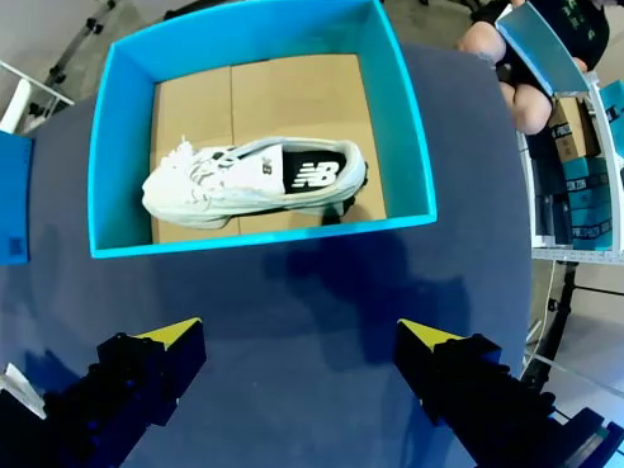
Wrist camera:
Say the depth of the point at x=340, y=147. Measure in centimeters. 28.0 cm
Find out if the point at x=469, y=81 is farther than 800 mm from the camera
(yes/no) No
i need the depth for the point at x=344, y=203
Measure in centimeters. 35.0 cm
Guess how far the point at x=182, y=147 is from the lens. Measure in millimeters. 279 mm
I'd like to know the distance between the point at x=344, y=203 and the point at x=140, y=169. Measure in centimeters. 30.6 cm
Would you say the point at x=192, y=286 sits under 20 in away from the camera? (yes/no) Yes
